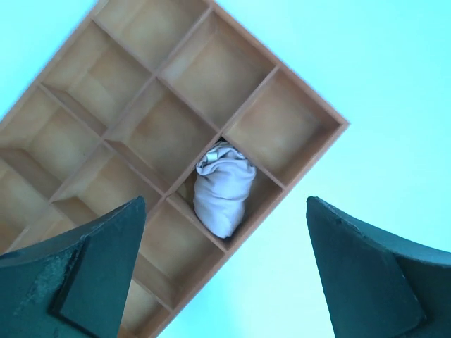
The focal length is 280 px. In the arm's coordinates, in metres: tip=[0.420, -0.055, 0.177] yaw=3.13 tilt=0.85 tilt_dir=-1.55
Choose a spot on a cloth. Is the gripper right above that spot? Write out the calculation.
Cloth: at (226, 174)
Going straight down, the gripper lands at: (231, 185)
Gap right in the image ≈ -0.005 m
Gap up in the image ≈ 0.012 m
Image right, in the arm's axes = (cos(yaw), sin(yaw)) = (cos(3.13), sin(3.13)) = (-1.000, 0.012)
Image up, in the arm's axes = (-sin(yaw), cos(yaw)) = (-0.012, -1.000)
Move = gap right · image right + gap up · image up = -0.005 · (-1.000, 0.012) + 0.012 · (-0.012, -1.000) = (0.005, -0.012) m
New position = tip + move = (0.420, -0.055) + (0.005, -0.012) = (0.425, -0.067) m
Distance to move = √(0.005² + (-0.012)²) = 0.013 m
Lined up (within 0.02 m)? 0.013 < 0.02, so yes
